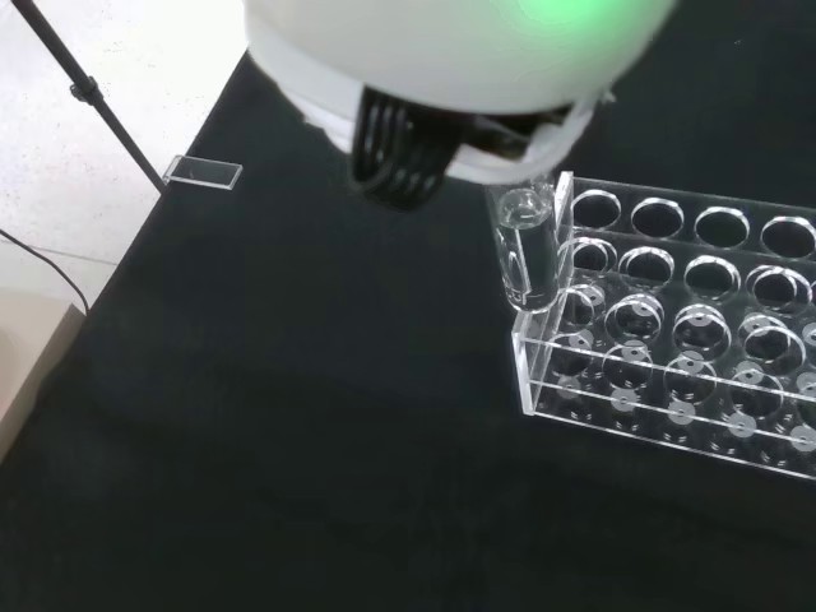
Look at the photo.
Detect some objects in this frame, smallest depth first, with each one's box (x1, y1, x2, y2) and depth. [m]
clear glass slide: [513, 173, 816, 478]; 0.348 m
beige box: [0, 288, 84, 460]; 0.421 m
clear glass slide: [163, 156, 244, 190]; 0.473 m
black tripod stand: [11, 0, 164, 193]; 1.070 m

